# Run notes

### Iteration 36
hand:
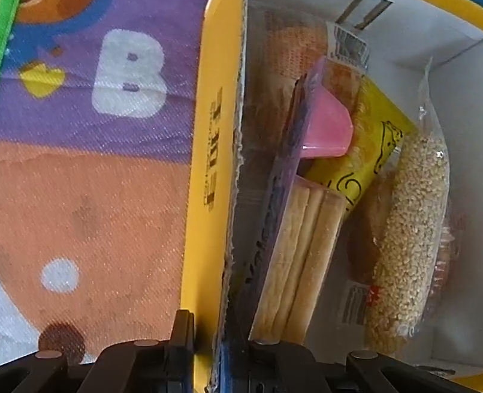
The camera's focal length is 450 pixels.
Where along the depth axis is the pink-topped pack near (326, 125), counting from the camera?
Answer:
16.7 centimeters.
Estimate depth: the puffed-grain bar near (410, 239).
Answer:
17.6 centimeters.

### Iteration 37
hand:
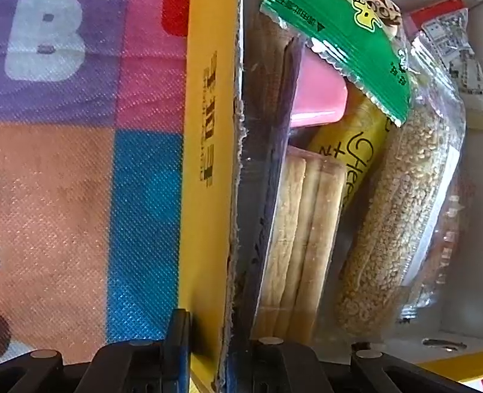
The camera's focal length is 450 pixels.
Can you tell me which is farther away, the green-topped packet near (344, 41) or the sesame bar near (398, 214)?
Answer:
The sesame bar.
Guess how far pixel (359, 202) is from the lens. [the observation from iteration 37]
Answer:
18.0 centimeters.
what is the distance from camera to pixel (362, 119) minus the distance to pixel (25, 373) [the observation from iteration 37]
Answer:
9.1 centimeters.
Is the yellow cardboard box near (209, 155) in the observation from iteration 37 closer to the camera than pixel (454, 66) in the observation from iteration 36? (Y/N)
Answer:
Y.
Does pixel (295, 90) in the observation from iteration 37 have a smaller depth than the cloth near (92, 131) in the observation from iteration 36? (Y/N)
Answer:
Y.
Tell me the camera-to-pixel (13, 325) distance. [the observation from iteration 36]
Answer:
17.3 centimeters.
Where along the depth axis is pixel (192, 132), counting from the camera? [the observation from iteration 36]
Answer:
21.6 centimeters.
